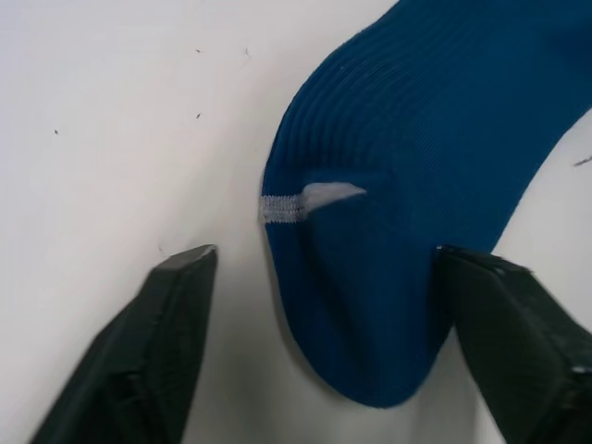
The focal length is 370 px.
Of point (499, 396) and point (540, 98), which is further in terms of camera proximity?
point (540, 98)

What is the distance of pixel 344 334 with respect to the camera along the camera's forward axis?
0.082 metres

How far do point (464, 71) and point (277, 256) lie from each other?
7.7 cm

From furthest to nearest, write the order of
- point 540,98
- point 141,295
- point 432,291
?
1. point 540,98
2. point 432,291
3. point 141,295

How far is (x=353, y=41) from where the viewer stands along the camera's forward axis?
0.366 ft

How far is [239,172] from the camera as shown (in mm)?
108

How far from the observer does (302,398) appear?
88 mm

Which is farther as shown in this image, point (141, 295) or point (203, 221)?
point (203, 221)

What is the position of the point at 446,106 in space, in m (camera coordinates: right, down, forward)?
(0.043, -0.033, 0.104)

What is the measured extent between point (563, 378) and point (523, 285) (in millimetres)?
17

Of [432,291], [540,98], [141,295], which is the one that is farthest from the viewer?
[540,98]

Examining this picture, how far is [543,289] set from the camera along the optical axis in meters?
0.065

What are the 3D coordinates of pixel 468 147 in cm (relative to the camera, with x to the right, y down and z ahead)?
(4.9, -2.1, 10.4)

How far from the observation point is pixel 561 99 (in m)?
0.113

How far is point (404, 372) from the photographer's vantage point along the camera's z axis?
0.081 m

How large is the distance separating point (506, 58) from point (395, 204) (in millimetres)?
62

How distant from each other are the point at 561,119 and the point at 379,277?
0.083 m

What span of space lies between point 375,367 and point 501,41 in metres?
0.102

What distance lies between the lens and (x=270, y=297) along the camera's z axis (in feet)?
0.319

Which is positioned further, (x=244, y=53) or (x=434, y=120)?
(x=244, y=53)

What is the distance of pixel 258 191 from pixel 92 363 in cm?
6.1

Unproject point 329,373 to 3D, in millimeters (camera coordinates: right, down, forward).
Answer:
(8, 34, 82)

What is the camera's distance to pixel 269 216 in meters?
0.089
